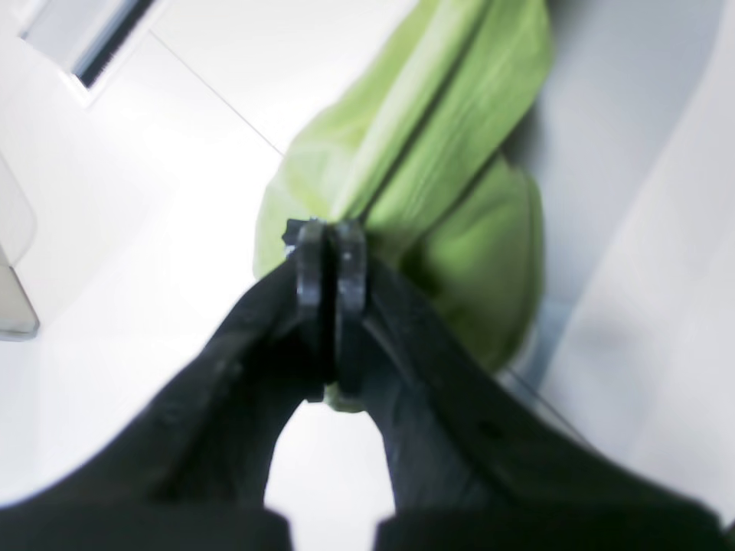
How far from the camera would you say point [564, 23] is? Roughly 30.0 cm from the viewpoint.
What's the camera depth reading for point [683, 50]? Maybe 27.3 cm.
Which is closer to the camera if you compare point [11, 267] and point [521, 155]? The closer one is point [521, 155].
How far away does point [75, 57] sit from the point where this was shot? Estimated at 45.2 cm.
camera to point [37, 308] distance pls Estimated at 41.7 cm.
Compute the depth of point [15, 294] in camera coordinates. The camera is 42.2 cm from point [15, 294].
